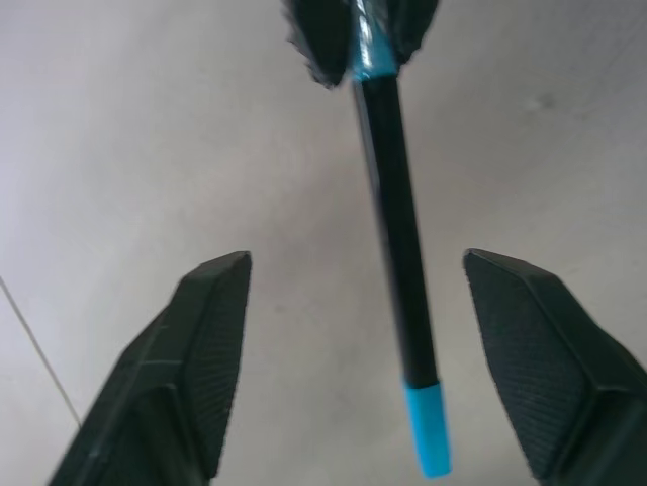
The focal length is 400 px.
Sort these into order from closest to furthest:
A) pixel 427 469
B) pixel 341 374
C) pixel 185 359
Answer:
pixel 185 359 < pixel 427 469 < pixel 341 374

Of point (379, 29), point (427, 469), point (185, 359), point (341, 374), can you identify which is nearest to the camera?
point (185, 359)

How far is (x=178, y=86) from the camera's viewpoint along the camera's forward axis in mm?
173

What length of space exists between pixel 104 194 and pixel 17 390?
0.110m

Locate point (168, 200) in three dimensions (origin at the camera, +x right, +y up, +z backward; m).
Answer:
(-0.067, 0.020, -0.174)

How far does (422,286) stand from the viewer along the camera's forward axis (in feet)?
0.315

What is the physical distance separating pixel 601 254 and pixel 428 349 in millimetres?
73

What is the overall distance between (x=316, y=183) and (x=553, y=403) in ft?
0.359

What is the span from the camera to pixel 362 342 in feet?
0.484

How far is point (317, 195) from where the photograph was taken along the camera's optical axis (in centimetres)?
15.4

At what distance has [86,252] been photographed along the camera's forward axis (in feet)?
0.613

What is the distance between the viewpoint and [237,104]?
6.51 inches

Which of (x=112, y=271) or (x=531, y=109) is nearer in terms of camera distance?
(x=531, y=109)

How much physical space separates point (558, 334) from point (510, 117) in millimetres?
94

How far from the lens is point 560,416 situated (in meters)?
0.064

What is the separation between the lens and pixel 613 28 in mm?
129

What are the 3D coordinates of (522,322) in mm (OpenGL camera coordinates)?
(37, -14, -75)

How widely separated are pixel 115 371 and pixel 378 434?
0.357ft

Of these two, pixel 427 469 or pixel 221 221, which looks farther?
pixel 221 221

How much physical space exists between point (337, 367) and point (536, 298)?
93 millimetres

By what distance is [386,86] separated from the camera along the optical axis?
0.089m

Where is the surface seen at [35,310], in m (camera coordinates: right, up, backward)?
(-0.142, -0.031, -0.197)

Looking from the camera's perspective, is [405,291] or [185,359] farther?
[405,291]
